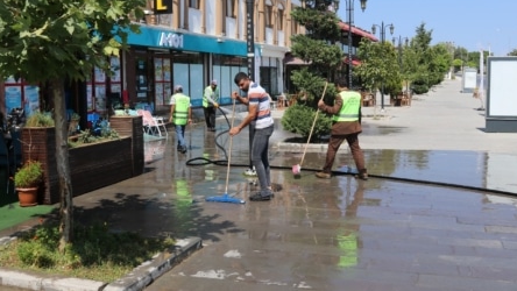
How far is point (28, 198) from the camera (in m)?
7.992
